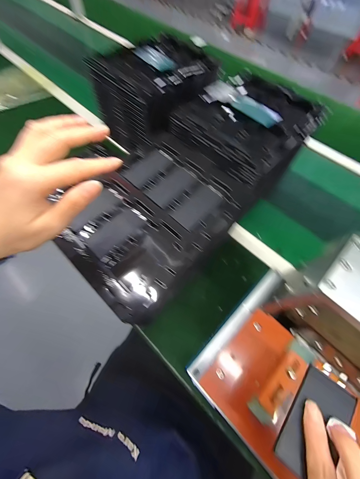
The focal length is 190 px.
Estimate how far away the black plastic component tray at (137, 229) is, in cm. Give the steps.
Edges: (207, 157), (94, 289)
Physical size ≈ 28.6 cm
Size in pixels = √((207 - 94)² + (289 - 157)²) = 174 px
Distance from the camera = focal length · physical size / size in pixels = 190 · 28.6 / 174 = 31.2 cm
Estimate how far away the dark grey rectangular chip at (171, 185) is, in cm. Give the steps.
Edges: (153, 202), (190, 171)
Physical size ≈ 8.1 cm
Size in pixels = √((190 - 153)² + (202 - 171)²) = 48 px
Distance from the camera = focal length · physical size / size in pixels = 190 · 8.1 / 48 = 32.1 cm
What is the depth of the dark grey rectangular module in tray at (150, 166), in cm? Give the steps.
Edges: (128, 182), (166, 153)
Physical size ≈ 8.3 cm
Size in pixels = √((166 - 128)² + (182 - 153)²) = 48 px
Distance from the camera = focal length · physical size / size in pixels = 190 · 8.3 / 48 = 32.9 cm
